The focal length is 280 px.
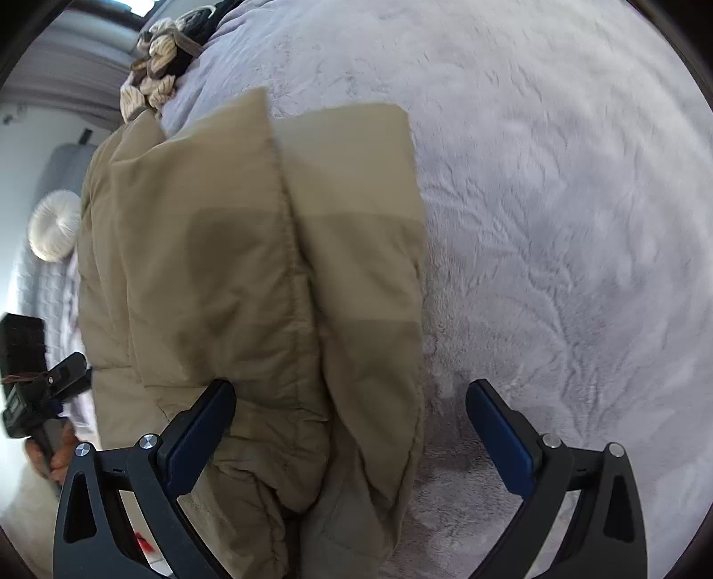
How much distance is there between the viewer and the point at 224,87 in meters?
0.291

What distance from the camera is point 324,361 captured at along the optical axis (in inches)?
3.83

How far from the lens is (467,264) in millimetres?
107

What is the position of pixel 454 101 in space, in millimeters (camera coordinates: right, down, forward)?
(57, -109, 124)

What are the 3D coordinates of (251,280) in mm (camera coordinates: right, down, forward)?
(-36, -3, 90)

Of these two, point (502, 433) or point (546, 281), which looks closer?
point (502, 433)

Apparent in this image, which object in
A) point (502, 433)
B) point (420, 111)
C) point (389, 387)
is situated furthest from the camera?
point (420, 111)

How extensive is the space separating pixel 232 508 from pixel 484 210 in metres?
0.161

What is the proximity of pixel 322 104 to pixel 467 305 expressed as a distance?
18.6 centimetres

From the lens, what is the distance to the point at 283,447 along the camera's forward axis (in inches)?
3.72

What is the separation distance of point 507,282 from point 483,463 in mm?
75

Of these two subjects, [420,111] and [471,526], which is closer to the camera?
[471,526]

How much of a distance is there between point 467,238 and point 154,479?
13.4 centimetres

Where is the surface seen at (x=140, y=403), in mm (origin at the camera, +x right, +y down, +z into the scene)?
(-109, 56, 98)

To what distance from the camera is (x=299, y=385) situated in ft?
0.319

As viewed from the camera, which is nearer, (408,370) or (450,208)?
(408,370)

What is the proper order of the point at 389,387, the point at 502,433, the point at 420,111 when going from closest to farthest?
1. the point at 502,433
2. the point at 389,387
3. the point at 420,111

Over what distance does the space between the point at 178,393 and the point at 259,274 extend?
2.61 inches

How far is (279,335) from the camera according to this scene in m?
0.093

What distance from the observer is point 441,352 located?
0.348 ft

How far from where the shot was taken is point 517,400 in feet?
0.285

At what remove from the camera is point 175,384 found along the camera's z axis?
0.094 meters

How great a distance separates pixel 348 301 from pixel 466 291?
0.049 meters
